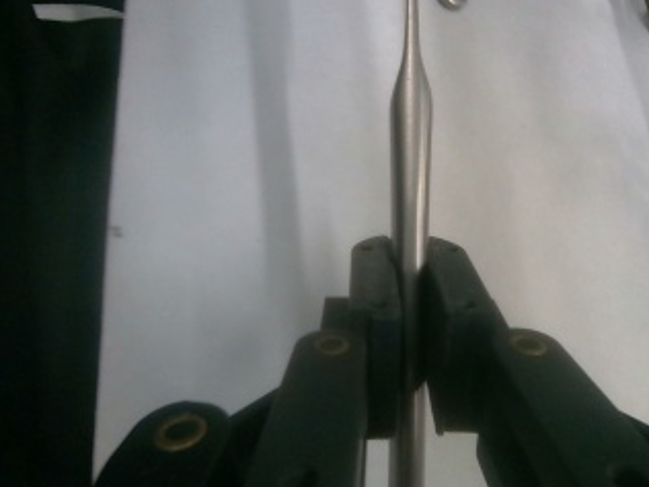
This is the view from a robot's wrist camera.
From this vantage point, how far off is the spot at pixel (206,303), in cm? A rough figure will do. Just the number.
12

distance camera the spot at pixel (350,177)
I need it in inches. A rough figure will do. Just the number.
6

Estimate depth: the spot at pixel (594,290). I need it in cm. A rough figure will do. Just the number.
16

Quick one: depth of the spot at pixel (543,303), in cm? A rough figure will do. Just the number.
15

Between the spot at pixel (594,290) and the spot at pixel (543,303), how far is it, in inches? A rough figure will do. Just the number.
1

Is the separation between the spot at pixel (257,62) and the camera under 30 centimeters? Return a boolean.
True

